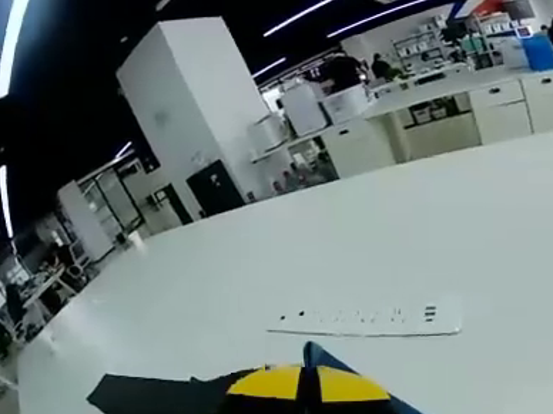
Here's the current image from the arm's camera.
Camera-to-large white worktable located at <545, 259> range?
A. 131 millimetres
B. 270 millimetres
C. 556 millimetres
D. 63 millimetres
=> B. 270 millimetres
Which of the point at <482, 232> and the point at <516, 356> is at the front, depth-wise?
A. the point at <482, 232>
B. the point at <516, 356>
=> B. the point at <516, 356>
Work out how far the point at <361, 215> is from the camera's viewpoint.
A. 655 millimetres
B. 387 millimetres
C. 1109 millimetres
D. 229 millimetres
=> A. 655 millimetres
